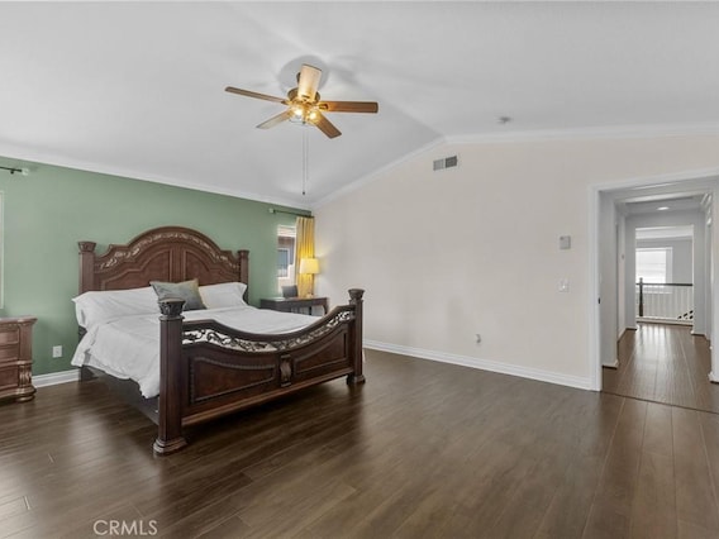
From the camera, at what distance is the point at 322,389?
373 cm

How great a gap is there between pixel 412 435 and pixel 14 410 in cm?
344

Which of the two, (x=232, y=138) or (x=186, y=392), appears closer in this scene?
(x=186, y=392)

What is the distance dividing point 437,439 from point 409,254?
3008 mm

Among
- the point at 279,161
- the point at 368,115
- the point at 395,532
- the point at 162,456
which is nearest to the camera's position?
the point at 395,532

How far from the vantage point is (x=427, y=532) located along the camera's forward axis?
5.53ft

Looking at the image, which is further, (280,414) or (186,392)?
(280,414)

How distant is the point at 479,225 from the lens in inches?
178

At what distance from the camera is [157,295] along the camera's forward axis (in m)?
4.23

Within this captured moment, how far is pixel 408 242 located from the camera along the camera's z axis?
5.24 m

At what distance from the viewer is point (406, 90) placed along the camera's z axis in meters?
3.28

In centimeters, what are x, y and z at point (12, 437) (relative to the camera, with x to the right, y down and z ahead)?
(-255, 123, 265)

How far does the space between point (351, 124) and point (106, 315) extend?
3347mm

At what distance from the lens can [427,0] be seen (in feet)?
6.86

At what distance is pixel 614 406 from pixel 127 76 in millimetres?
5030

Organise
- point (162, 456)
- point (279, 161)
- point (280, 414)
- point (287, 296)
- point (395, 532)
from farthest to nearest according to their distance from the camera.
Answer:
point (287, 296), point (279, 161), point (280, 414), point (162, 456), point (395, 532)

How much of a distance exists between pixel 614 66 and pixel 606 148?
1.42 meters

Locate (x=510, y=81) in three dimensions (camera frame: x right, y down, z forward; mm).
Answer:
(1230, -1528, 2893)

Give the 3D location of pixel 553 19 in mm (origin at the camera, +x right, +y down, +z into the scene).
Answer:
(1146, -1474, 2097)

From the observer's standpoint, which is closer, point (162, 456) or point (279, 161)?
point (162, 456)

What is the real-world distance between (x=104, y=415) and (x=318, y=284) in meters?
3.88

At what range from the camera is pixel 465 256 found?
465 cm

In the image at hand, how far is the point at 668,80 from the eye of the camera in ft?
8.39
